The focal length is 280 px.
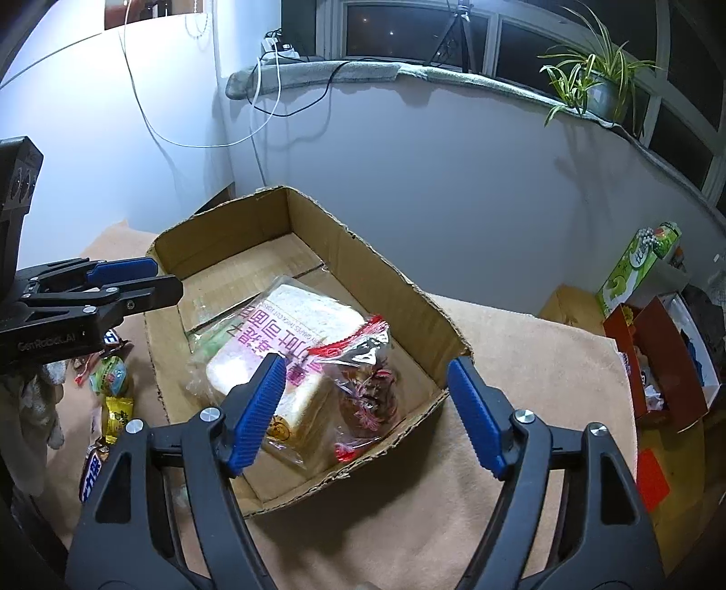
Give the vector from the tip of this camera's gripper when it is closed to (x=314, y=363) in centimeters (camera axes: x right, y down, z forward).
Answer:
(-3.3, 1.2, 3.9)

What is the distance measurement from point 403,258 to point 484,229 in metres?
0.227

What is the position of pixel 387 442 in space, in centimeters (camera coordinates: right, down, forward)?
(1.1, 8.0, 12.7)

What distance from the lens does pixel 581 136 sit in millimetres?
376

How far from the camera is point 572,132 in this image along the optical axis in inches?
14.90

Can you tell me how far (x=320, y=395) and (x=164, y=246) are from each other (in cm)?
21.8

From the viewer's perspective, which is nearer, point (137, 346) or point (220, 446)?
point (220, 446)

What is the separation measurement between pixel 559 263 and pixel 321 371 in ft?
2.267

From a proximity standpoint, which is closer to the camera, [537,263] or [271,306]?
[271,306]

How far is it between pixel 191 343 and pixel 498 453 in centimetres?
23.9

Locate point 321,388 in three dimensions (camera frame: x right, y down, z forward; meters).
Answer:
(-0.026, 0.061, 0.159)

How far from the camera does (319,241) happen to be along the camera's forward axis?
0.892ft

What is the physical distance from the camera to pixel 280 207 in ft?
0.959

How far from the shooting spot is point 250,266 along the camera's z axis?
0.275 m

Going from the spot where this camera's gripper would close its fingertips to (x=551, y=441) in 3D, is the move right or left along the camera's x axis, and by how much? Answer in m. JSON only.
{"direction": "right", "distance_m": 0.051}

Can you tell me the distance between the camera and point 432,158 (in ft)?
1.747

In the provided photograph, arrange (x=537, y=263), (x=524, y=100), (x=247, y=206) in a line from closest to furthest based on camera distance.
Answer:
(x=247, y=206)
(x=524, y=100)
(x=537, y=263)

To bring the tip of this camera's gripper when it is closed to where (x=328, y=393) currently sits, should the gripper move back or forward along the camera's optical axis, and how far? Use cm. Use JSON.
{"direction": "forward", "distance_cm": 3.0}

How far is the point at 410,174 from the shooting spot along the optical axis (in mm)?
573

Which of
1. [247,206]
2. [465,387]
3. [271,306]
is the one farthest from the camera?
[247,206]

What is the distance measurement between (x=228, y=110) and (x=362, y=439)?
76.8cm

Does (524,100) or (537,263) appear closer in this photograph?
(524,100)

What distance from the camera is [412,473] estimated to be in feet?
0.510

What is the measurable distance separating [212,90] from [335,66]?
1.084 ft

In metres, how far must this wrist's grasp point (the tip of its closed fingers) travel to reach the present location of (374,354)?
0.022

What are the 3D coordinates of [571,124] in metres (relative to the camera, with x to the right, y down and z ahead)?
(0.409, -0.320, 0.370)

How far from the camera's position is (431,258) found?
70.8 centimetres
